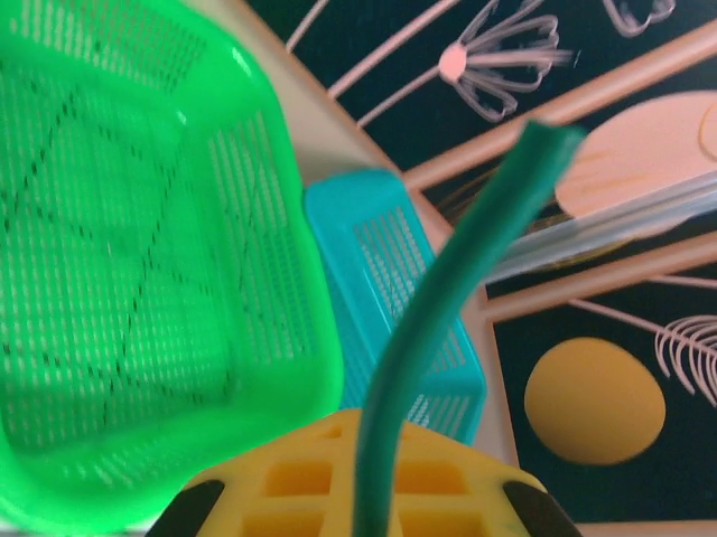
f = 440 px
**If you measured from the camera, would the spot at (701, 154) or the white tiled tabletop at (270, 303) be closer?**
no white tiled tabletop in view

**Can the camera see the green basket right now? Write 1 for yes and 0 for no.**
1

